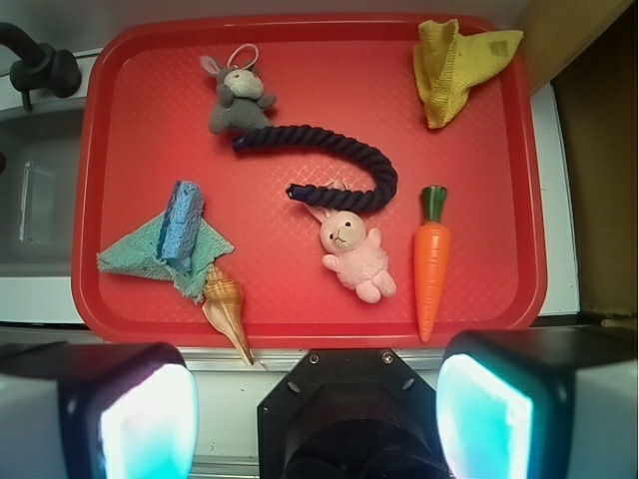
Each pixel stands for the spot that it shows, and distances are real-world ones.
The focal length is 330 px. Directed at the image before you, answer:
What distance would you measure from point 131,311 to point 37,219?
0.151 meters

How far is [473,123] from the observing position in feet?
0.971

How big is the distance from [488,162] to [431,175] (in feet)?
0.181

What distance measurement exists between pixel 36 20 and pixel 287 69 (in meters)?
0.260

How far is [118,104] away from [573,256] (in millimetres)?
460

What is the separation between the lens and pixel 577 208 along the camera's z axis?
0.289 meters

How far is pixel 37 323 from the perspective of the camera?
0.314 metres

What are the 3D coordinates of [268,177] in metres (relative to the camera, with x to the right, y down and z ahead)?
(-0.032, -0.061, 0.298)

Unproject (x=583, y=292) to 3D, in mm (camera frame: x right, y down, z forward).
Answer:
(258, 45, 284)

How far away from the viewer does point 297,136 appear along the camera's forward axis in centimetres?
28.4

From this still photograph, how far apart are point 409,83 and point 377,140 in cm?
6.5

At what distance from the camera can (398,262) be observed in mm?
285

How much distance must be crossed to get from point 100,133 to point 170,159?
0.075 m

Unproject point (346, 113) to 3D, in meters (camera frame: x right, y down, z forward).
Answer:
(0.040, -0.120, 0.300)

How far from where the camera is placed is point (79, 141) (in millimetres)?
328

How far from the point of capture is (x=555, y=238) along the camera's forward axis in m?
0.291

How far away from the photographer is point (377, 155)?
0.920ft

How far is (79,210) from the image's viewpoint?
29.2 centimetres
